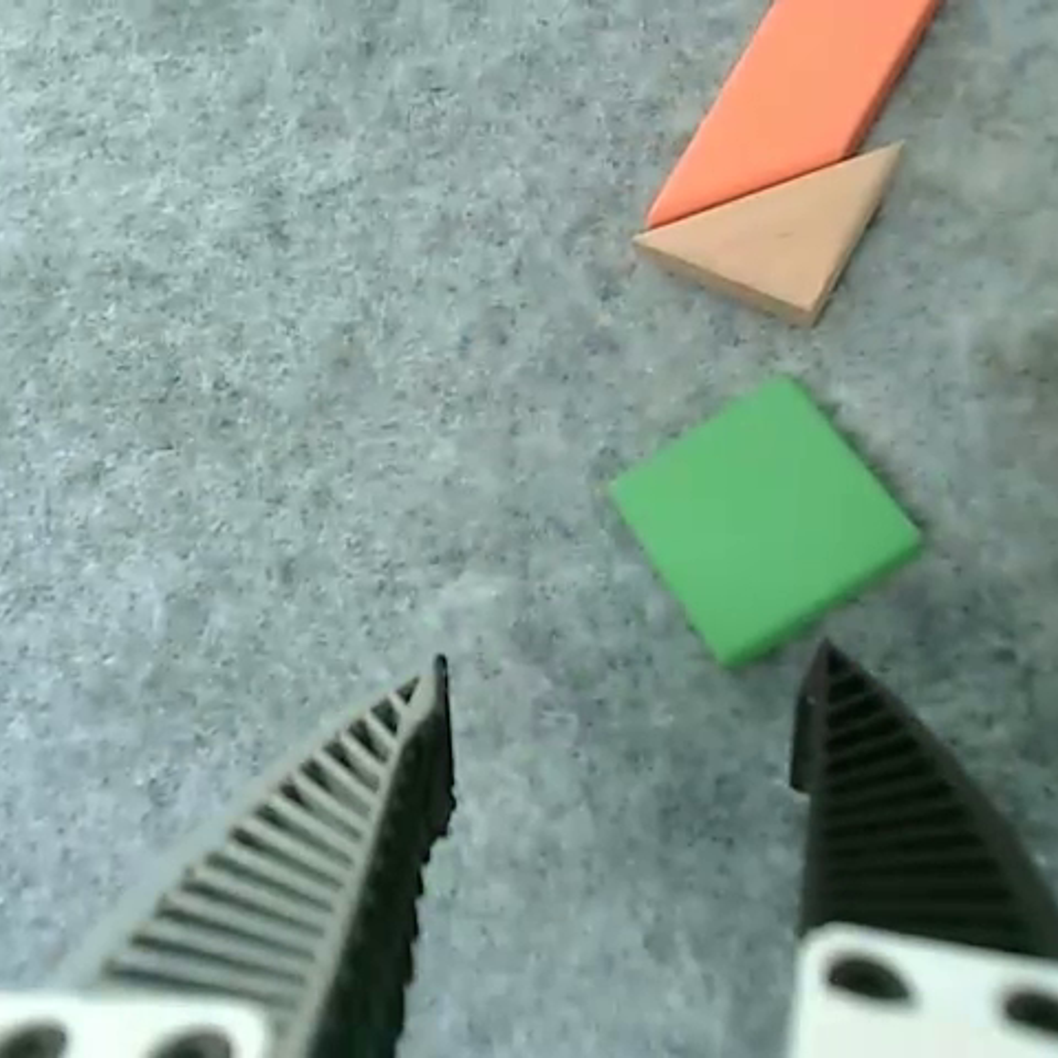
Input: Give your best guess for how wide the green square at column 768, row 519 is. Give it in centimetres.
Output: 3.5 cm
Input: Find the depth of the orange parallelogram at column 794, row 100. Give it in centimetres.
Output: 16.3 cm
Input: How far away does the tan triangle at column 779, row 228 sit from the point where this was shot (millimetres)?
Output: 161 mm
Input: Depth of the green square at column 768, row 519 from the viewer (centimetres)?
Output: 14.9 cm
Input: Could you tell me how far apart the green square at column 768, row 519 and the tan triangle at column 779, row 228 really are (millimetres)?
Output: 49 mm
